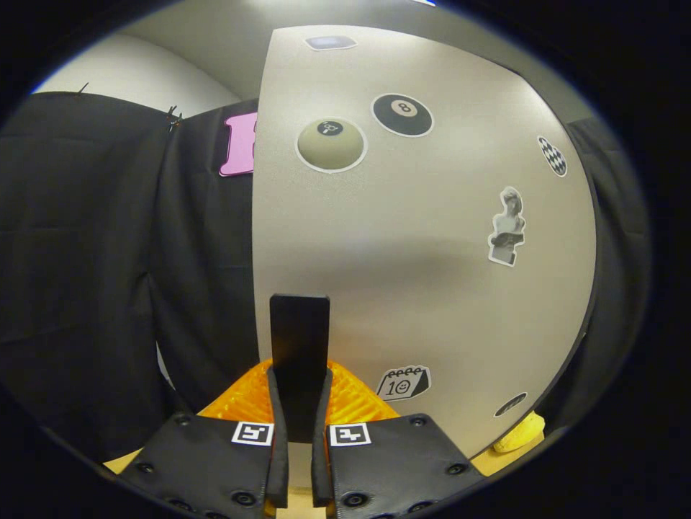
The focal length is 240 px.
Operator: Range to the spot at <209, 414>? I need it in centimeters.
Robot: 6.3
Operator: How far into the scene is the spot at <459, 213>, counting from the camera? I need it in centimeters.
Robot: 14.9
Operator: what depth is the spot at <185, 312> at
I need it in centimeters.
Robot: 48.4
Operator: Which would the camera see as farther away: the spot at <129, 298> or the spot at <309, 182>?
Robot: spot at <129, 298>
Operator: Let me know the depth of the spot at <320, 120>. I need it in centimeters.
Robot: 14.6
Operator: At what distance from the camera does the spot at <391, 309> appear? I need it in centimeters.
Robot: 15.0
